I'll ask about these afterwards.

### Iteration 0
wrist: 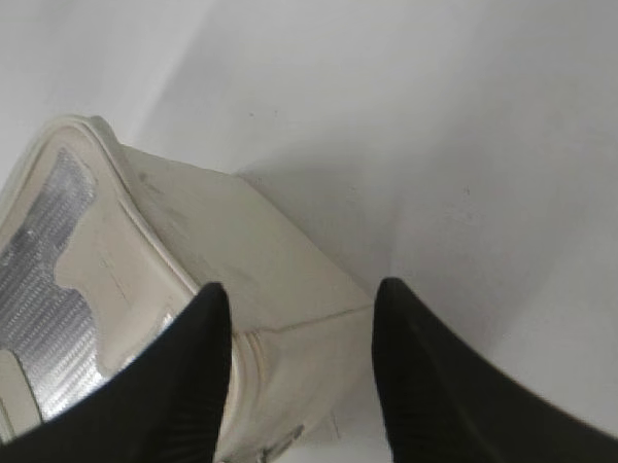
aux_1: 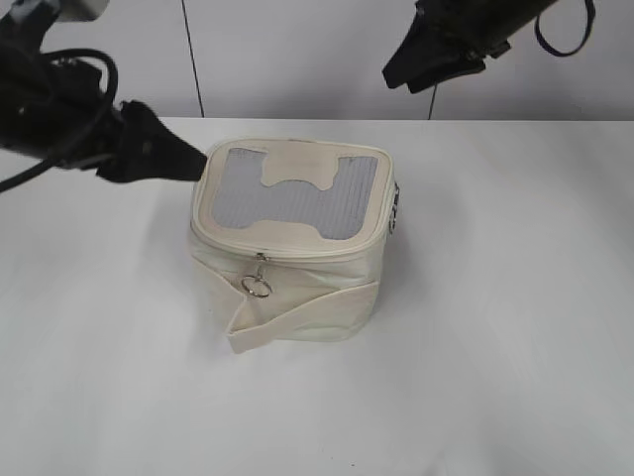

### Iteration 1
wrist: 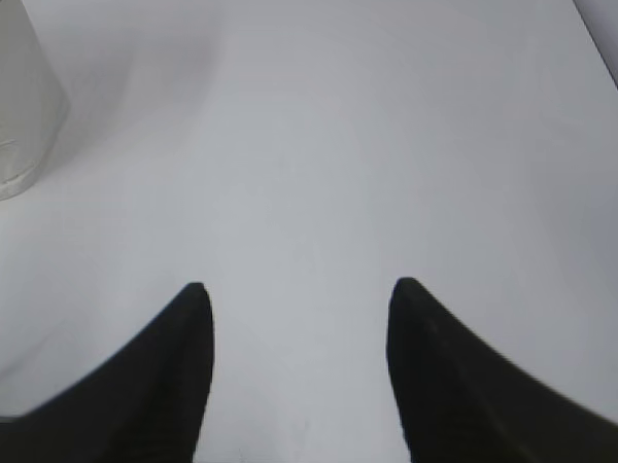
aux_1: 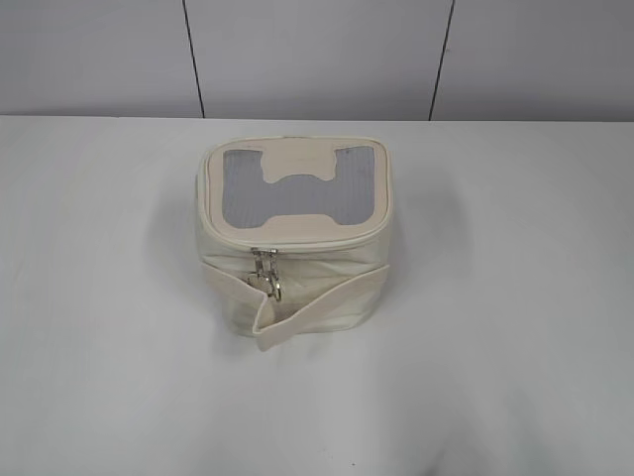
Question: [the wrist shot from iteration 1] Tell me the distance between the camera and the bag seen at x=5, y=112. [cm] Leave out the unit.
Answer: 35.0

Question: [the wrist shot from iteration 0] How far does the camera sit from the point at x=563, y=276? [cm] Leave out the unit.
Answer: 23.0

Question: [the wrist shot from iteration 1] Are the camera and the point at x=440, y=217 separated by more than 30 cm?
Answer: Yes.

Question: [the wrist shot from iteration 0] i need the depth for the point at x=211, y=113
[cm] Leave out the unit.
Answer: 34.8

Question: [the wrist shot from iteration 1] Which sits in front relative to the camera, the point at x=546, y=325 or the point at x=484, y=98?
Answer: point at x=546, y=325

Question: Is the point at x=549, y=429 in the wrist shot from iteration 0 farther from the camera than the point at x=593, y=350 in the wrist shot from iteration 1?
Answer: No.

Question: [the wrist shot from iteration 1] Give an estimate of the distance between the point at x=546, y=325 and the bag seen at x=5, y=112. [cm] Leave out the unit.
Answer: 39.2

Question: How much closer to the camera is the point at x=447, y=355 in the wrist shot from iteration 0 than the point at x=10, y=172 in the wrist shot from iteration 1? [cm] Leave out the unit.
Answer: 29.8

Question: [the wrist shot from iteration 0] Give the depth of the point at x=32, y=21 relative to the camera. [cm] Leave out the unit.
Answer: 47.0

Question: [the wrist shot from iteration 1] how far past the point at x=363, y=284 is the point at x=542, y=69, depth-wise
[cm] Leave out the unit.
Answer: 13.5

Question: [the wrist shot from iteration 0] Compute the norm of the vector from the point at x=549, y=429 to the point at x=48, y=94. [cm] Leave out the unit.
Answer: 48.0

